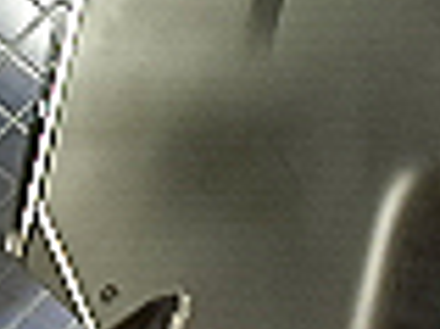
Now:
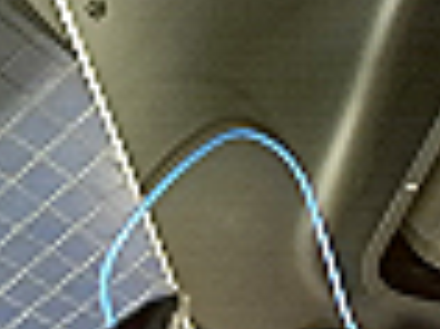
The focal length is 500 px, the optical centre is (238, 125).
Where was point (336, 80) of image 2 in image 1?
out of view
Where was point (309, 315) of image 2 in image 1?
out of view
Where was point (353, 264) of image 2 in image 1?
out of view
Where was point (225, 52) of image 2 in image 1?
[227, 317]
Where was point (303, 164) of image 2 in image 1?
out of view
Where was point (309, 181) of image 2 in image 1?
out of view
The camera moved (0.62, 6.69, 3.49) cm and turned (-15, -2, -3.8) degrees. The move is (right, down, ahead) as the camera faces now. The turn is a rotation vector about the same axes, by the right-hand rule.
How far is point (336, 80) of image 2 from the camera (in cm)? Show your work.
In image 1: out of view, so can't triangulate
Estimated depth ≈ 26.9 cm
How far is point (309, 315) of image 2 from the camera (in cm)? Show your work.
In image 1: out of view, so can't triangulate
Estimated depth ≈ 32.7 cm
